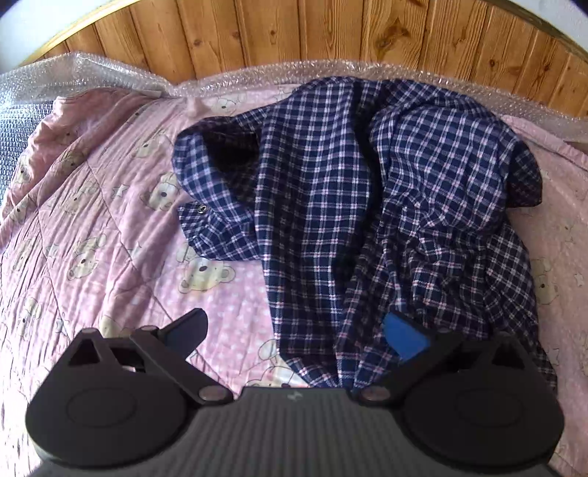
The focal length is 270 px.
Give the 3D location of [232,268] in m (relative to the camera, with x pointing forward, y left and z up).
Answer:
(0.237, 0.056, -0.018)

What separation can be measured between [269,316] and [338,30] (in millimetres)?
382

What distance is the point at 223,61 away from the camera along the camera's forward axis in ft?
1.16

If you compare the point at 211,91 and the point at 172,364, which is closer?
the point at 172,364

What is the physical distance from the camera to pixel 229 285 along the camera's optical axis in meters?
0.23

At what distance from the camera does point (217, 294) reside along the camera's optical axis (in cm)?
22.6

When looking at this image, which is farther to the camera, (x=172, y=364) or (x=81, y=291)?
(x=81, y=291)

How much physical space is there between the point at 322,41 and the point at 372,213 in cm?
29.6

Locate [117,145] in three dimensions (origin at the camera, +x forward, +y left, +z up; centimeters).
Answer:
(33.9, 28.0, 16.1)

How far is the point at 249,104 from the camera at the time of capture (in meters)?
0.35

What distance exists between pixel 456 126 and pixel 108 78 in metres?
0.54

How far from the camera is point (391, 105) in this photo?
218 mm

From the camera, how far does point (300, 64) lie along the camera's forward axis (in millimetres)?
343

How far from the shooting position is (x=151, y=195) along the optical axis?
0.921ft

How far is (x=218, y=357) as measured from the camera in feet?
0.65

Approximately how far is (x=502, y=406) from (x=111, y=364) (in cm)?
10.6

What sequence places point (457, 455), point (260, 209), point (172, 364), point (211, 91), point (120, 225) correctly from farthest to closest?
point (211, 91), point (120, 225), point (260, 209), point (172, 364), point (457, 455)

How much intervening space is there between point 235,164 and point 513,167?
24.0 cm

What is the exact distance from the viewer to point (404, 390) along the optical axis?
5.9cm

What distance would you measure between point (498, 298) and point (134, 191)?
39.8cm

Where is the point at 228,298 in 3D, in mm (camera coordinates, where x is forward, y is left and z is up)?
(224, 57, -42)

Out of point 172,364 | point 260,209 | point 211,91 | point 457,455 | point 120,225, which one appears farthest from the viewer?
point 211,91

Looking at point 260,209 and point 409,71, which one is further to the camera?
point 409,71
